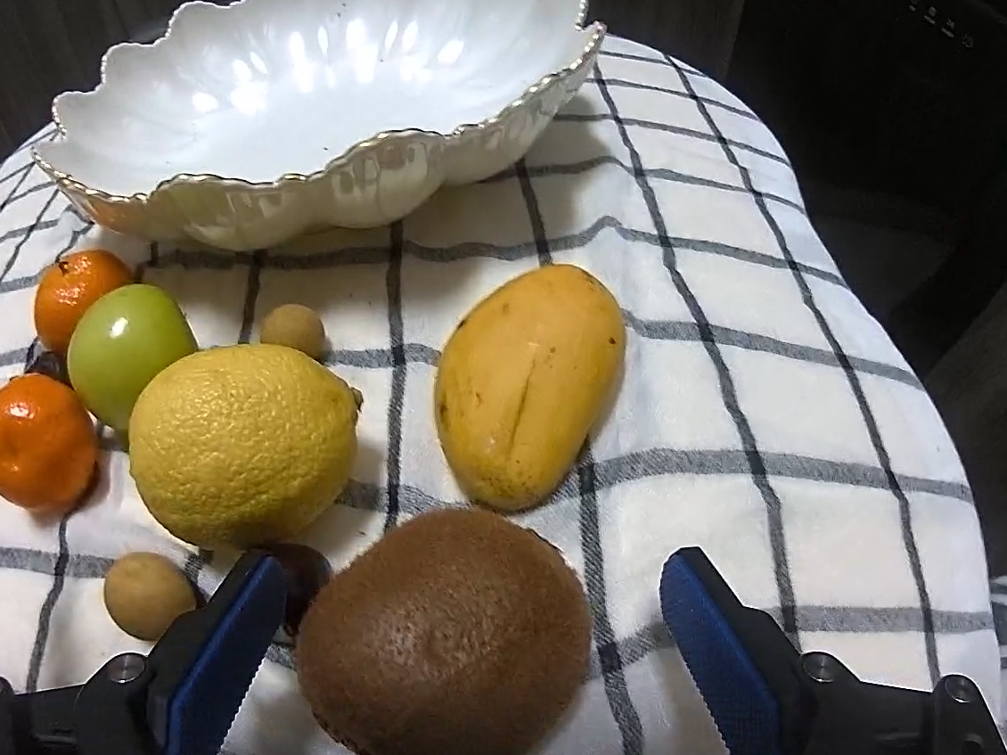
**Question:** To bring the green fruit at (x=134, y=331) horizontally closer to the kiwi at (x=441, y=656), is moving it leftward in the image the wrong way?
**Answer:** yes

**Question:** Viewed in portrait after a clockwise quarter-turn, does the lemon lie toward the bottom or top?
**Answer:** top

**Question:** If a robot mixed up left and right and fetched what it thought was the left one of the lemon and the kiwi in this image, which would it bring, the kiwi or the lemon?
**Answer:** the kiwi

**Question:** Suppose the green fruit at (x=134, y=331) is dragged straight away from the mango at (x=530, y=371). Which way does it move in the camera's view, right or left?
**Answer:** left

